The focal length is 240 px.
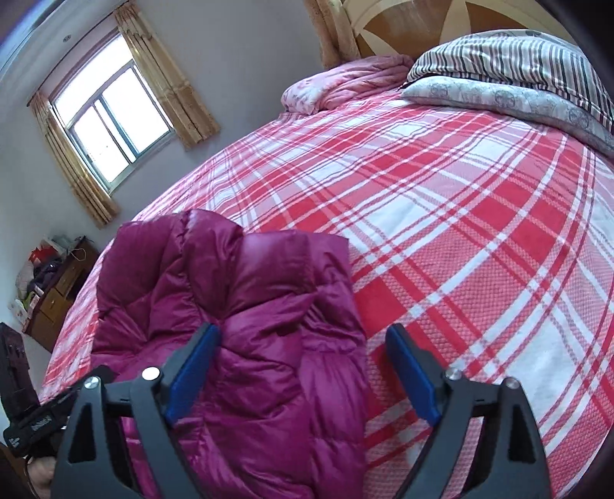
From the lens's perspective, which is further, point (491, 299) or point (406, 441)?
point (491, 299)

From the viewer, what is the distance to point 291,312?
12.7cm

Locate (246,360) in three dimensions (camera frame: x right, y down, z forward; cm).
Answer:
(-2.6, 4.8, 10.6)

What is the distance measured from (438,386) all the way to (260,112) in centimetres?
218.5

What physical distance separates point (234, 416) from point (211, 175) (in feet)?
2.458

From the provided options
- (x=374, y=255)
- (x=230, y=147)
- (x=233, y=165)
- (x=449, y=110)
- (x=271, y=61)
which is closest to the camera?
(x=374, y=255)

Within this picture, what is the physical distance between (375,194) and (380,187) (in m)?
0.013

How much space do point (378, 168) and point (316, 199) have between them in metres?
0.086

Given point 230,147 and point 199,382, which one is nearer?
point 199,382

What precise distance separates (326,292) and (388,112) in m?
0.478

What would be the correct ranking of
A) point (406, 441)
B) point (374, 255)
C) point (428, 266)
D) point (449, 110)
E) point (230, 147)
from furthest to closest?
point (230, 147) → point (449, 110) → point (374, 255) → point (428, 266) → point (406, 441)

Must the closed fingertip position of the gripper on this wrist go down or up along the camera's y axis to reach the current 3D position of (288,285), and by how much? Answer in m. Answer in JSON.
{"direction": "up", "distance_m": 0.023}

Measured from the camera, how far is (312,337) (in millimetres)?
123

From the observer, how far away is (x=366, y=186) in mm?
239

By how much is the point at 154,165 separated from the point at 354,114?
1.988m

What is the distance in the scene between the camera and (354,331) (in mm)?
123

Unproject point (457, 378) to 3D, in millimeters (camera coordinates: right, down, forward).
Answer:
(55, 40, 61)

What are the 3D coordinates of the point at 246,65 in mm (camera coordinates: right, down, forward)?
(-454, -1676, 1446)

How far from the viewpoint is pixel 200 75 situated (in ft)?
4.555

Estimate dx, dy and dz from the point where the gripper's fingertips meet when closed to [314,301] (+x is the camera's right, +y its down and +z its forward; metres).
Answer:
(0.008, -0.014, 0.003)

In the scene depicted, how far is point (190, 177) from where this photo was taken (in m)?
0.998

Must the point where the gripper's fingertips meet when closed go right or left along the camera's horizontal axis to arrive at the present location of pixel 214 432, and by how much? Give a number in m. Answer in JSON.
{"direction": "left", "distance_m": 0.041}

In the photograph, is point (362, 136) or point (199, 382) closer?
point (199, 382)

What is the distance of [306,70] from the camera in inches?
62.01

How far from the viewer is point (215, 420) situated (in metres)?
0.088

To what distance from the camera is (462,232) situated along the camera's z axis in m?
0.138

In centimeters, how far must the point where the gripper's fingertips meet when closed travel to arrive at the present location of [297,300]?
1.5
